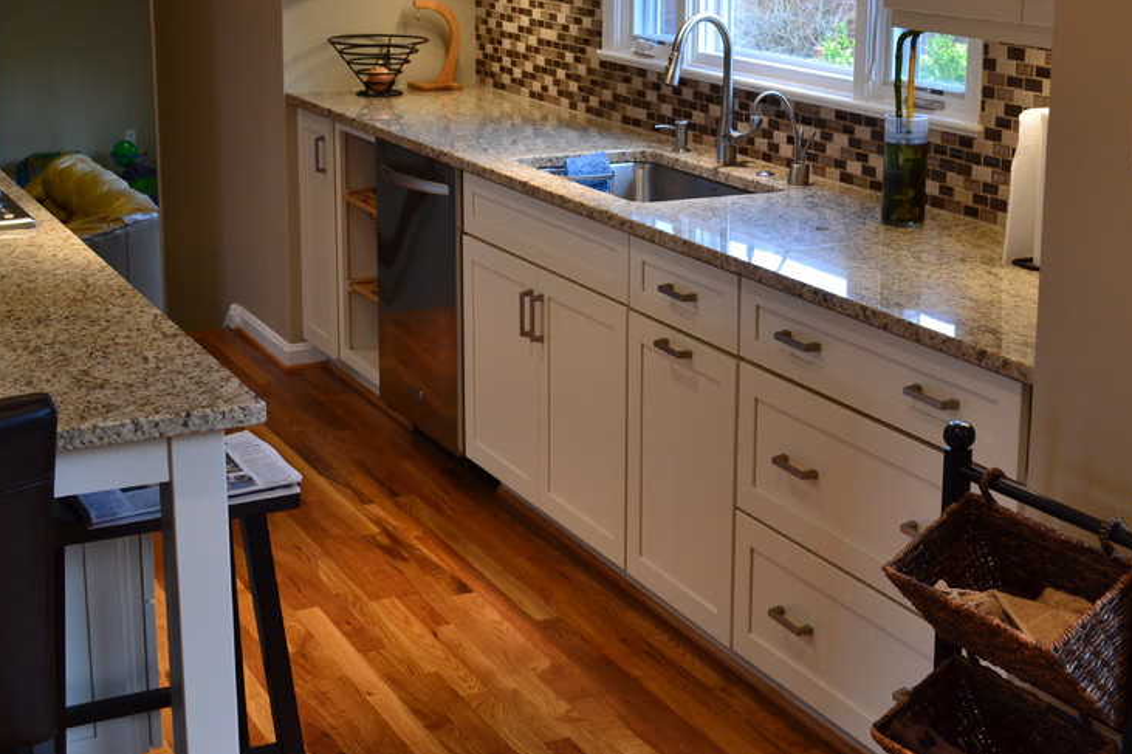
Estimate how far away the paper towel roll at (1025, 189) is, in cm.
278.2
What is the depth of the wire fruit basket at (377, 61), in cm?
507.8
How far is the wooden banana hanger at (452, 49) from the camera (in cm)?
516.0
